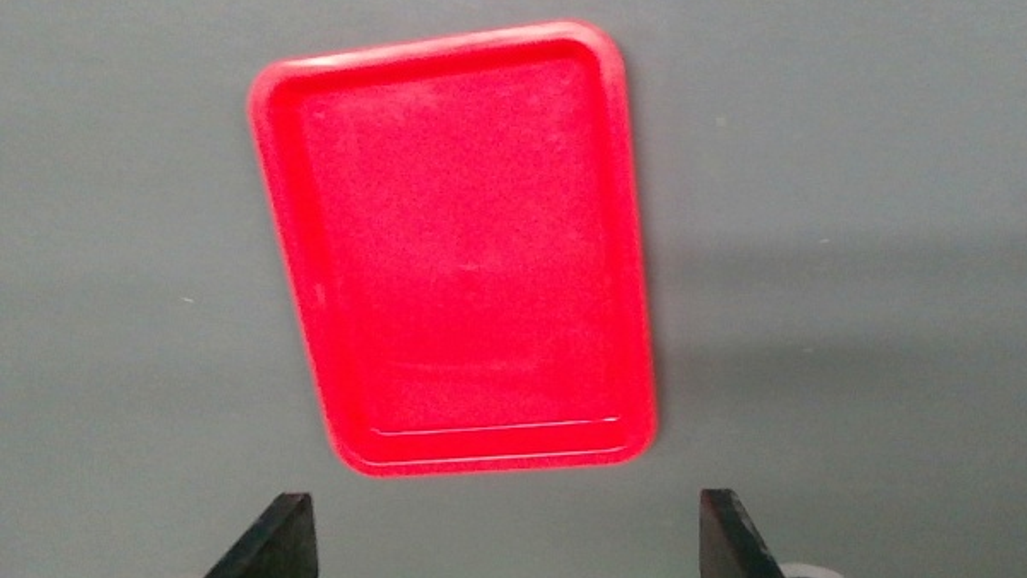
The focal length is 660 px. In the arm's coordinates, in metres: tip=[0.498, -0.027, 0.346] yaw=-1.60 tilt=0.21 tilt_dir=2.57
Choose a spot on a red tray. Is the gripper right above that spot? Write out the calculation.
Red tray: at (450, 175)
Where the gripper would land: (588, 243)
Error right in the image ≈ -0.103 m
Error up in the image ≈ 0.052 m
Image right, in the arm's axes = (cos(yaw), sin(yaw)) = (cos(-1.60), sin(-1.60)) = (-0.029, -1.000)
Image up, in the arm's axes = (-sin(yaw), cos(yaw)) = (1.000, -0.029)
Move = error right * image right + error up * image up = -0.103 * (-0.029, -1.000) + 0.052 * (1.000, -0.029) = (0.055, 0.101) m
Target = tip + move = (0.498, -0.027) + (0.055, 0.101) = (0.553, 0.074) m
Distance to move = sqrt(0.055^2 + 0.101^2) = 0.115 m
Lined up (within 0.02 m)? 0.115 >= 0.02, so no
